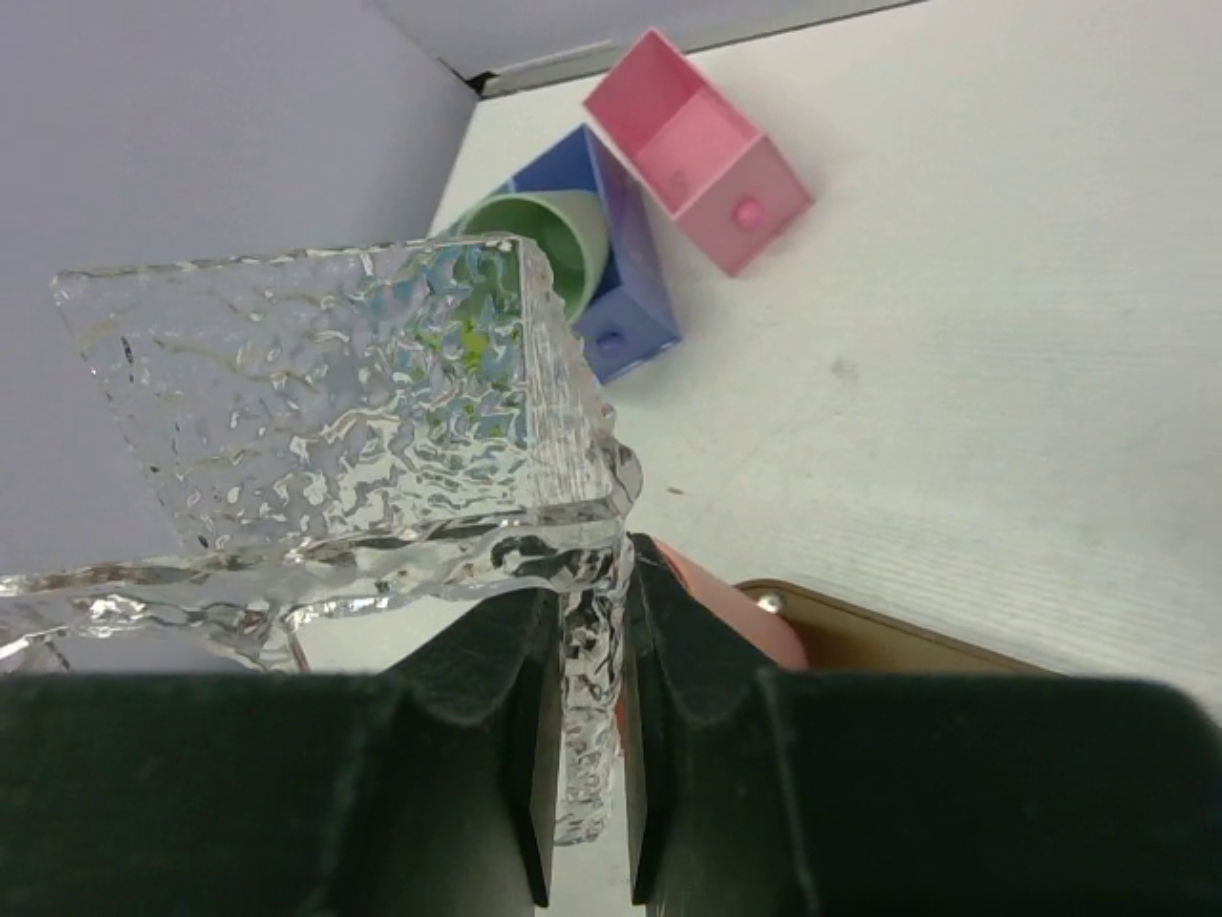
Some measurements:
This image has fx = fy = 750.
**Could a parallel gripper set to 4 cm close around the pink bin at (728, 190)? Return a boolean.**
False

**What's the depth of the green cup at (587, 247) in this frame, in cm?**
44.3 cm.

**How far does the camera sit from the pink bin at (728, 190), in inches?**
18.1 in.

